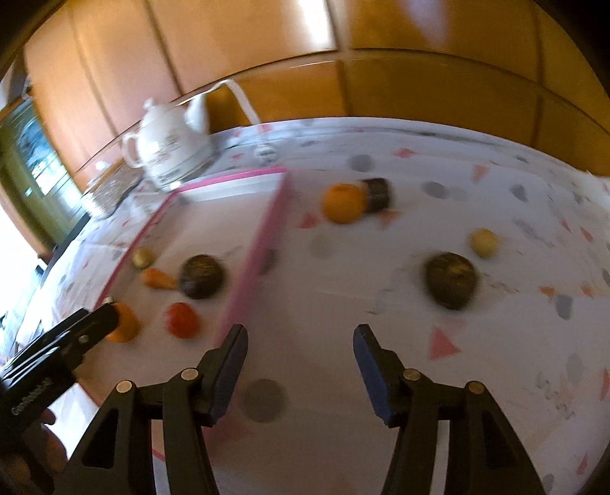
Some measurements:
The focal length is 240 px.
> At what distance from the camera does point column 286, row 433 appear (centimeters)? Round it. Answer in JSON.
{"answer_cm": 12}
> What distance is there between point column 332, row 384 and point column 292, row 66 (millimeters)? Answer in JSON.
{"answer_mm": 480}
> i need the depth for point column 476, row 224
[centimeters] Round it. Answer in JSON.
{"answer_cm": 19}
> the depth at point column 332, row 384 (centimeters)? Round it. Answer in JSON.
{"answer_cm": 13}
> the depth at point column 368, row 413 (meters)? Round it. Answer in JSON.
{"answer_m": 0.12}
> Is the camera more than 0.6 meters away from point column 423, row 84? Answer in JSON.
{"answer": false}
